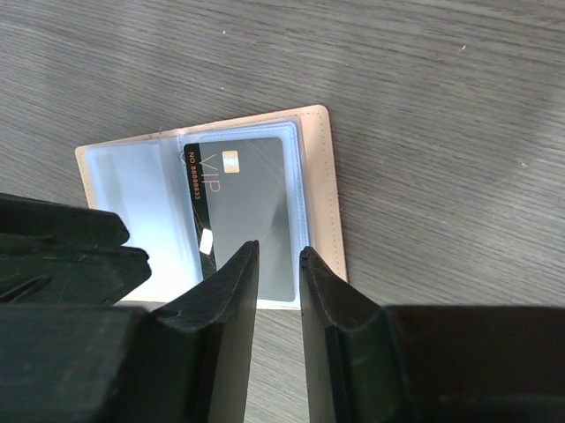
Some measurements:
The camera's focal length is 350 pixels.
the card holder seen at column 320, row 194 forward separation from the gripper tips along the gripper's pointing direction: 0.032 m
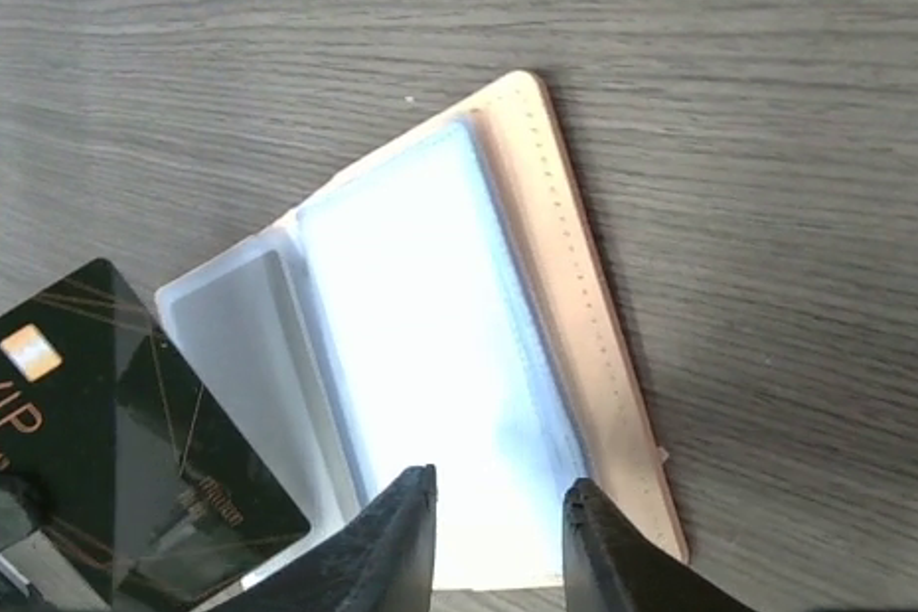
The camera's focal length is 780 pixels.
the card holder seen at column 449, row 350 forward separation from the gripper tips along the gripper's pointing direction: 0.035 m
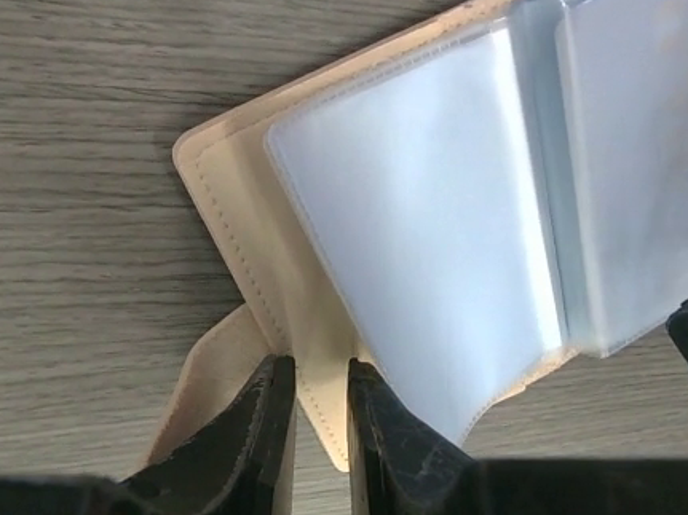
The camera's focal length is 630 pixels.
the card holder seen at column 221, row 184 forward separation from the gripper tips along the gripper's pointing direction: 0.018 m
